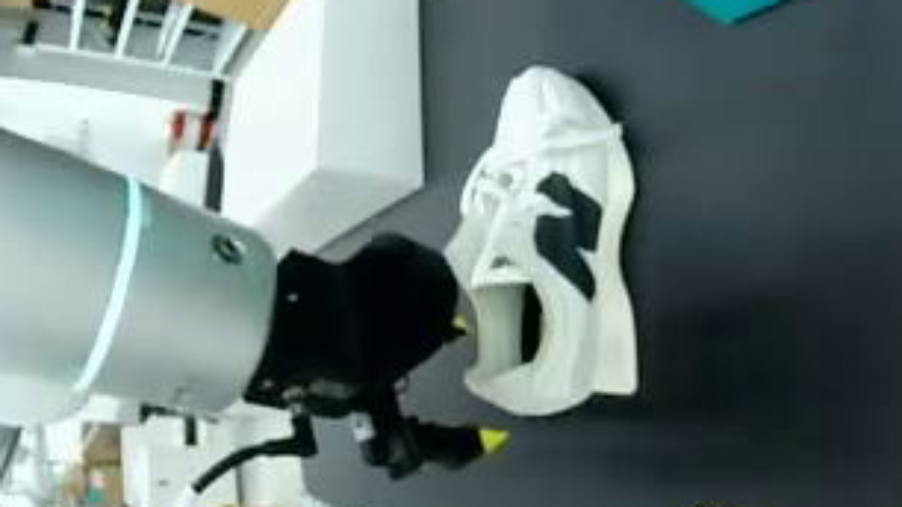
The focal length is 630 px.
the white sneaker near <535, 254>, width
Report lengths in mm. About 131 millimeters
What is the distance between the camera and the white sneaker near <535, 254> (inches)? About 17.1 inches
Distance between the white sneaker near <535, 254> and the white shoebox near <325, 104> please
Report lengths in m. About 0.350 meters
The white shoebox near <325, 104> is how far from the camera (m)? About 0.652 meters
